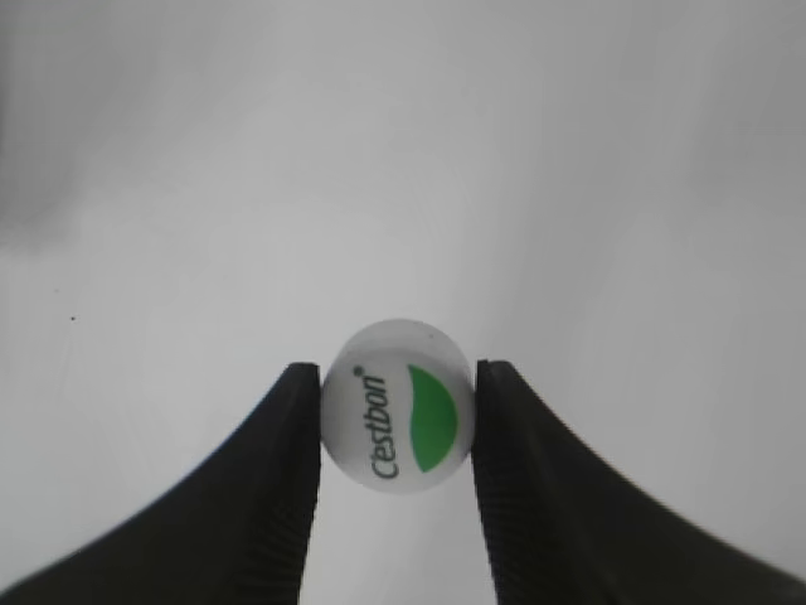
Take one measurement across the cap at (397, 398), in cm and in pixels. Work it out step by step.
Physical size: about 3.5 cm
Endpoints: (397, 319), (397, 493)
Apparent size = 493 - 319 = 174 px
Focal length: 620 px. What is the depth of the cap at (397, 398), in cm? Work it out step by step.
Distance from the camera = focal length * physical size / apparent size = 620 * 3.5 / 174 = 12.5 cm
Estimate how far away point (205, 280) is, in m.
0.277
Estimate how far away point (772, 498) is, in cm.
30.4
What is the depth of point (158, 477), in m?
0.308
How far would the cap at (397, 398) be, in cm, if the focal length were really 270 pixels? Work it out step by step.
Distance from the camera = focal length * physical size / apparent size = 270 * 3.5 / 174 = 5.4 cm
